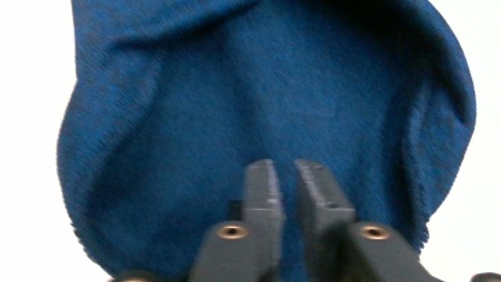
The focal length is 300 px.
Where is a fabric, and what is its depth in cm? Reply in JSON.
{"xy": [227, 83], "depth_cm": 15.9}
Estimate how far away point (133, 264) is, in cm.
12.5
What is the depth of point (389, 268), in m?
0.059
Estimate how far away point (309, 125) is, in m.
0.153
